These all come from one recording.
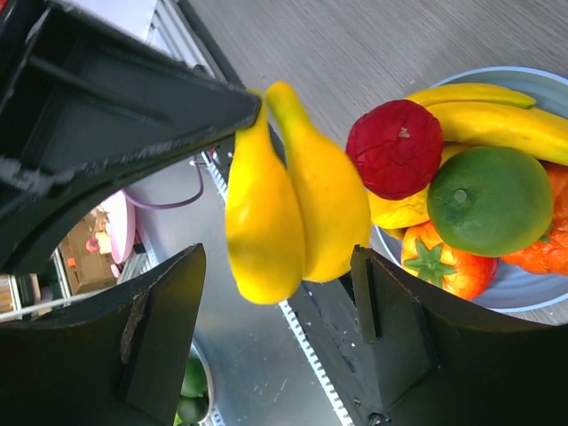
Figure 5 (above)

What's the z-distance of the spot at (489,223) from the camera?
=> Around 20.5 cm.
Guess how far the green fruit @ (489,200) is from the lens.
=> Looks like 20.4 cm.
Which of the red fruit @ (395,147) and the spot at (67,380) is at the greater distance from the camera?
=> The red fruit @ (395,147) sits farther back.
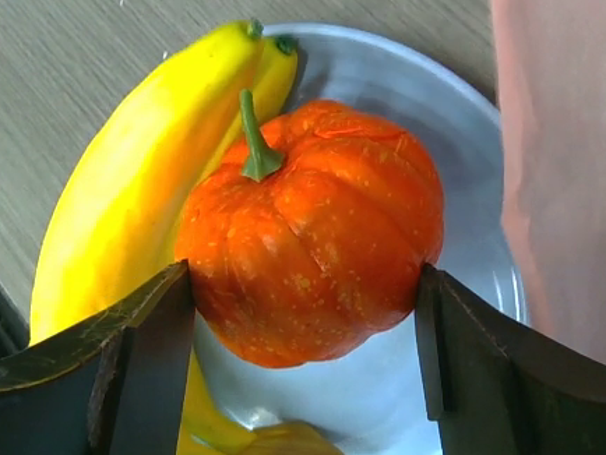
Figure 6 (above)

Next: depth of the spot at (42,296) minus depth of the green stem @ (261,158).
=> By about 2.9 cm.
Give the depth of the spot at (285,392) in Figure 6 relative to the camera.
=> Around 22.3 cm.
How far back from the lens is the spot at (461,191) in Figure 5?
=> I'd say 21.7 cm.
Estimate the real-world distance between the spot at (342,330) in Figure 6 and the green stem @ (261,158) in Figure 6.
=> That's roughly 5.0 cm.
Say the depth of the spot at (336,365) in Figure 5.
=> I'd say 45.5 cm.
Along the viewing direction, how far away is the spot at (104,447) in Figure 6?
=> Roughly 8.6 cm.
